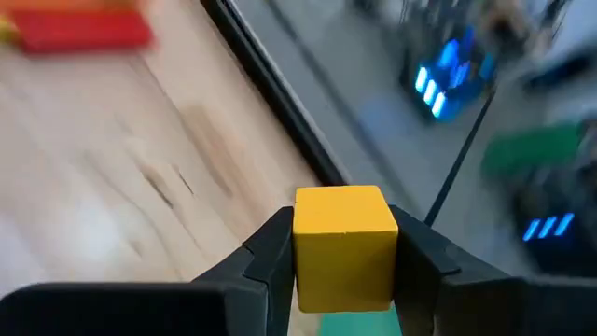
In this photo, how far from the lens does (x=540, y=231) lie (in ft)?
9.35

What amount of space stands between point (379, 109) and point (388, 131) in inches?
7.15

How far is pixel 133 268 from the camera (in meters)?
0.20

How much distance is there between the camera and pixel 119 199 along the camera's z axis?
0.21 meters

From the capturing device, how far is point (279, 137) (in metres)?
0.33

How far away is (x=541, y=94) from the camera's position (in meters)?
2.88

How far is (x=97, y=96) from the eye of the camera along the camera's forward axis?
0.747ft

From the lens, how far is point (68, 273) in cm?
18.1

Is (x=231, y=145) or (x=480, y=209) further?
(x=480, y=209)

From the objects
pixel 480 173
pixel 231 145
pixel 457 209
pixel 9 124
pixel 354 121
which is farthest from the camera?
pixel 480 173

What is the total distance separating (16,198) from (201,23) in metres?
0.23

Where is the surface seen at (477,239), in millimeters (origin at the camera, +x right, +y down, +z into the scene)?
(1500, 598, 2576)

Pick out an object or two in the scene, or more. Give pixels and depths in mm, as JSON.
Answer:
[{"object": "yellow block", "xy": [344, 245], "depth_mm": 81}]

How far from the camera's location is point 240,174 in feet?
0.93

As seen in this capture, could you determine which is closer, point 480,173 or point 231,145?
point 231,145

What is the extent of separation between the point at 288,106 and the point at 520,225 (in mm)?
3476

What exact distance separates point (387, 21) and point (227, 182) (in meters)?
2.97

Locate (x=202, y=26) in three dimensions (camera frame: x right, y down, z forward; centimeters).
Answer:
(-10.7, -15.3, 32.0)
